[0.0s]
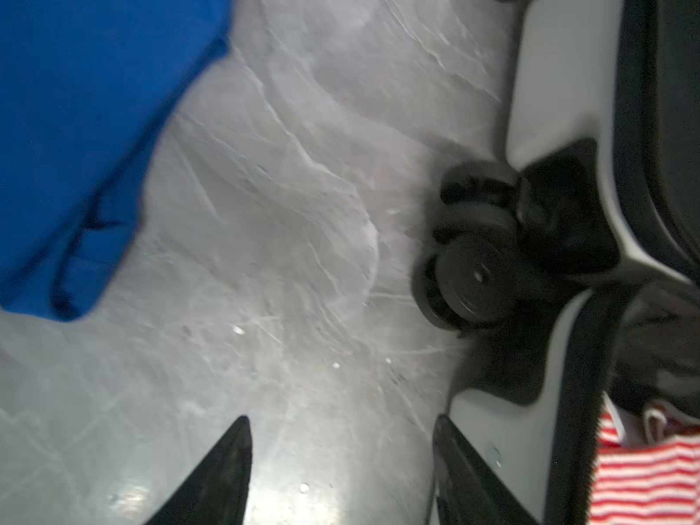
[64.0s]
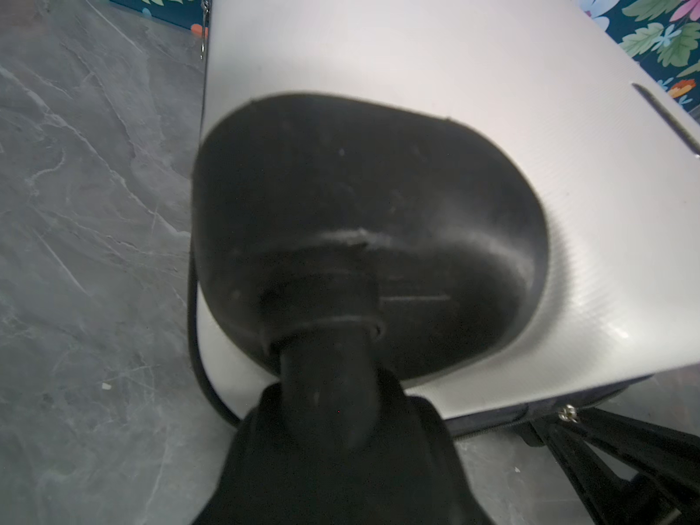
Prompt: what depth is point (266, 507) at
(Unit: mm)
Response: 38 mm

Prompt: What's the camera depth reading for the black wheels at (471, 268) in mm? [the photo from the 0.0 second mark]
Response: 200 mm

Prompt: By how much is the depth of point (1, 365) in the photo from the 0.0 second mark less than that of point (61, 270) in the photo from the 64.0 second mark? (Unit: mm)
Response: 61 mm

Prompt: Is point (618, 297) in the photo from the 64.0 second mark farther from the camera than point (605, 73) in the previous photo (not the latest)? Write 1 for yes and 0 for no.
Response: 0

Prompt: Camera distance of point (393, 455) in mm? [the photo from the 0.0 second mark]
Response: 205 mm

